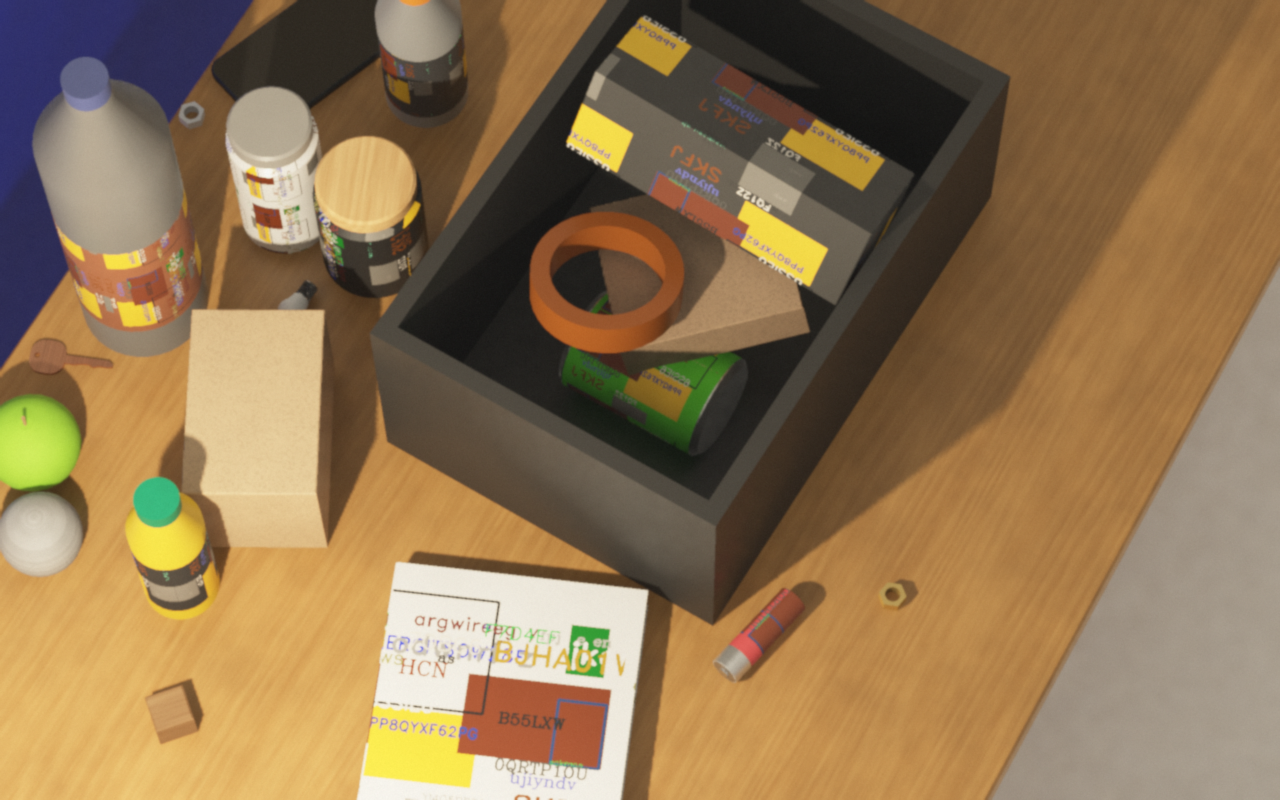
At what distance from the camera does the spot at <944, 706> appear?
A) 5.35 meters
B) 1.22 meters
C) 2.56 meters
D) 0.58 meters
C
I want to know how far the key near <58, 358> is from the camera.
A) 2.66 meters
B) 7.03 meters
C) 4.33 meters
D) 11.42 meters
A
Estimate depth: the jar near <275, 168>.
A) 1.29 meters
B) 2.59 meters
B
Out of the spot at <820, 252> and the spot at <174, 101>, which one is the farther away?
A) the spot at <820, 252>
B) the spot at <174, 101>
B
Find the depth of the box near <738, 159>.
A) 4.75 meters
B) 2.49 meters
B
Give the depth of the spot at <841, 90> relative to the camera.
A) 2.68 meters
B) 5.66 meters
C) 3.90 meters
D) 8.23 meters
A
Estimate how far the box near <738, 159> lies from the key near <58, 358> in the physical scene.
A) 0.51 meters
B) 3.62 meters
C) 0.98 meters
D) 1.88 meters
A
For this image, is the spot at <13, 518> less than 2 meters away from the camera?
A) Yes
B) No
B
